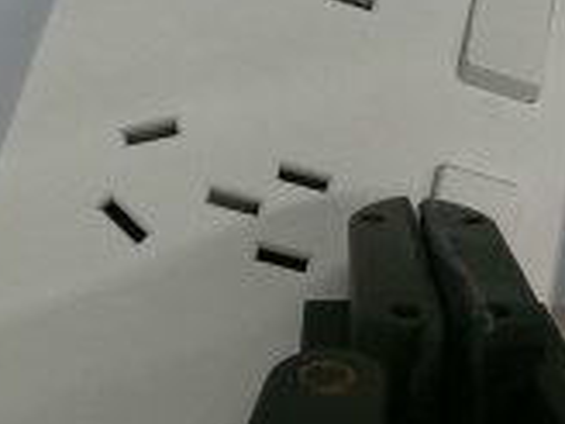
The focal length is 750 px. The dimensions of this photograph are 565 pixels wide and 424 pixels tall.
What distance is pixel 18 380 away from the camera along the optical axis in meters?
0.103

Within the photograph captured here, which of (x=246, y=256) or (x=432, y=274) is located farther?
(x=246, y=256)

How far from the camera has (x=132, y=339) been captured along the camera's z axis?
4.15 inches

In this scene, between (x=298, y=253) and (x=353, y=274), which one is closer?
(x=353, y=274)

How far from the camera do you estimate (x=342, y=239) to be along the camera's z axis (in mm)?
111

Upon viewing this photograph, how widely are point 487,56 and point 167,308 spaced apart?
6.4 centimetres

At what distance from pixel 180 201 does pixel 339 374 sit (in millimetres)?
49

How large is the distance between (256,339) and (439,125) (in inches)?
1.73

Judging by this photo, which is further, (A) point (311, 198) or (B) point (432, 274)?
(A) point (311, 198)

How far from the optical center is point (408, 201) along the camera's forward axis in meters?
0.112

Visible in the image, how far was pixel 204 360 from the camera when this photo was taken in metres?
0.105

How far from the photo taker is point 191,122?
11.4 cm

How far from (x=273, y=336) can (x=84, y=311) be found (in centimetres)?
2.6

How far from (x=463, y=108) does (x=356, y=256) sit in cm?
4.4

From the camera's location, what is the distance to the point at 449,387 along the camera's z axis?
7.6 cm

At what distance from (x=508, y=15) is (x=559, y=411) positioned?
0.078 meters

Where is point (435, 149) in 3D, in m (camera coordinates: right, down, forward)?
(0.024, -0.010, 0.116)

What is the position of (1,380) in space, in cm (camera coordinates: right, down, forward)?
(-3.7, 2.3, 10.3)

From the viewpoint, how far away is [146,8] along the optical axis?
11.8 cm

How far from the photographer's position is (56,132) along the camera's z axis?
112mm

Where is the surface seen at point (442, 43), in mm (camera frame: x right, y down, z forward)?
(26, -27, 120)
